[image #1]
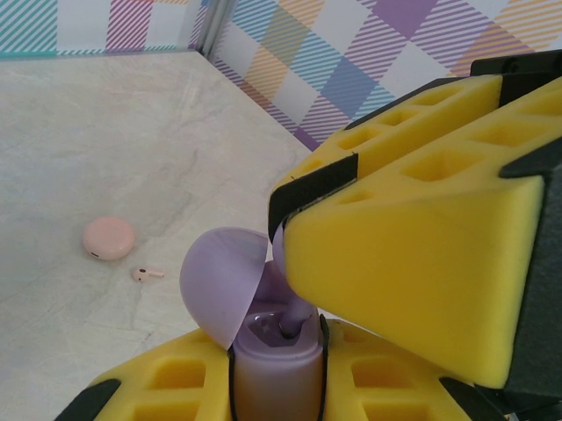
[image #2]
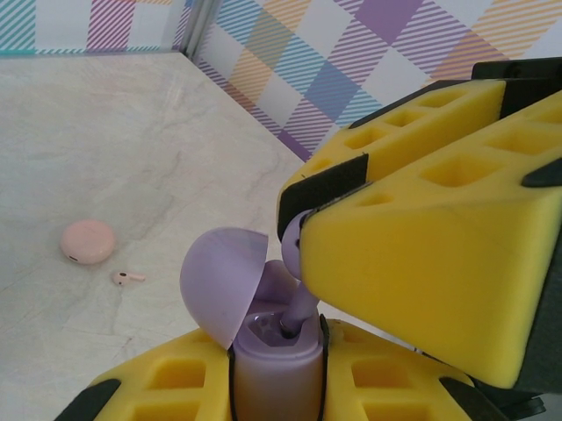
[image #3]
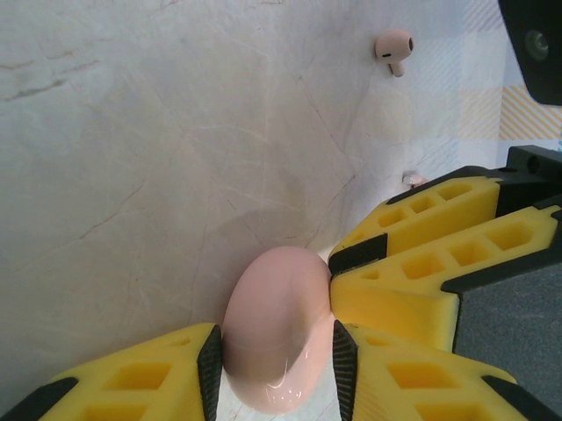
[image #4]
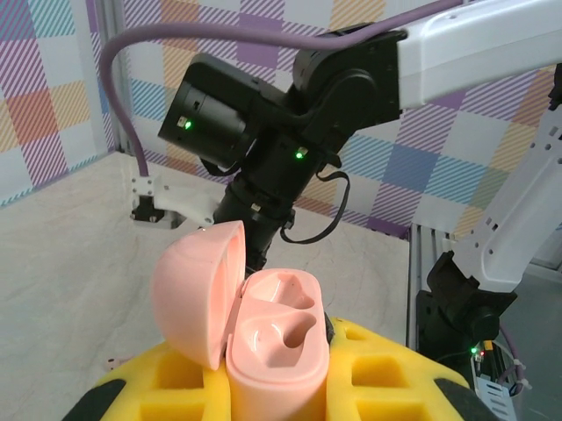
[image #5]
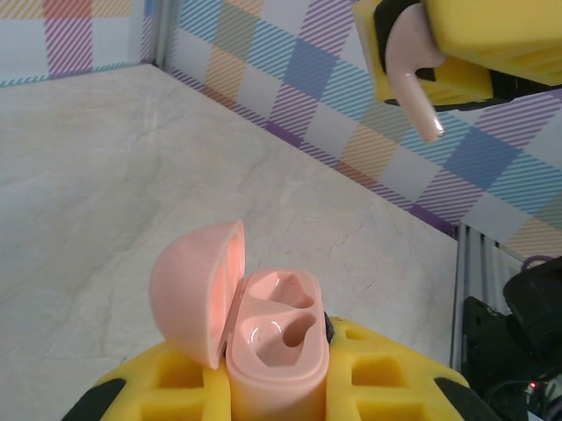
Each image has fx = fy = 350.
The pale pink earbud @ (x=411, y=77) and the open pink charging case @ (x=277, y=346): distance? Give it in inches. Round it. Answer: 3 inches
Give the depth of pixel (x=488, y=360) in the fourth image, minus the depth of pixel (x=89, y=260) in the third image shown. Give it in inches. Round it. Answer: 16 inches
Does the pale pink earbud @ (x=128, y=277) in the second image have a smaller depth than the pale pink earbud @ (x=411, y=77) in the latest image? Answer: nope
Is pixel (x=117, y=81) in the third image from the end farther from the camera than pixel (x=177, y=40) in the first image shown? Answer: nope
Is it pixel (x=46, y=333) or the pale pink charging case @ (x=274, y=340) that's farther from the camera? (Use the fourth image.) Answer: pixel (x=46, y=333)
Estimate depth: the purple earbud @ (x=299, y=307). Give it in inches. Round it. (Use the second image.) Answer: 3 inches
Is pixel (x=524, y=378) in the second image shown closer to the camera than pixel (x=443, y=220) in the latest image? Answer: yep
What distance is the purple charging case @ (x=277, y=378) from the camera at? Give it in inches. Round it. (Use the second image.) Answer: 3 inches
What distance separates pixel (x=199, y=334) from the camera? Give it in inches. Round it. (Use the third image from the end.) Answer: 3 inches
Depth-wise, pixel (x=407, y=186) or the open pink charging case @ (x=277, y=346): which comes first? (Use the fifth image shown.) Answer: the open pink charging case @ (x=277, y=346)
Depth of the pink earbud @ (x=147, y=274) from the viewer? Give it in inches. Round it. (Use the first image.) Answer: 14 inches
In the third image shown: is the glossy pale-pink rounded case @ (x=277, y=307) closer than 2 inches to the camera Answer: nope
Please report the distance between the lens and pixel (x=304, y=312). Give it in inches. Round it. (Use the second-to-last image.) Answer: 3 inches
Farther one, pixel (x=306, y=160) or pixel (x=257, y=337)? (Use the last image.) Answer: pixel (x=306, y=160)
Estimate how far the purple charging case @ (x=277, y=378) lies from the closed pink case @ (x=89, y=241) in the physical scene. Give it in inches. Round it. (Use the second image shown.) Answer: 13 inches
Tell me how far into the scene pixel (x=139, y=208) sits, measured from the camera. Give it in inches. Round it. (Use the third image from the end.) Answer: 3 inches
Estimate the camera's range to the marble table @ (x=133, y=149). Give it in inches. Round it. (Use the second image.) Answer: 19 inches
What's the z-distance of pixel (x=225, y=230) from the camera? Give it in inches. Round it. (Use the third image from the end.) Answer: 4 inches
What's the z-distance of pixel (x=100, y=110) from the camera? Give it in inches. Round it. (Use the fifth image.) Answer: 21 inches
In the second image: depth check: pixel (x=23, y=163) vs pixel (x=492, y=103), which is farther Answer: pixel (x=23, y=163)
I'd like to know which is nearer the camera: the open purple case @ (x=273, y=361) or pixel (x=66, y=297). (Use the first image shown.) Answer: the open purple case @ (x=273, y=361)
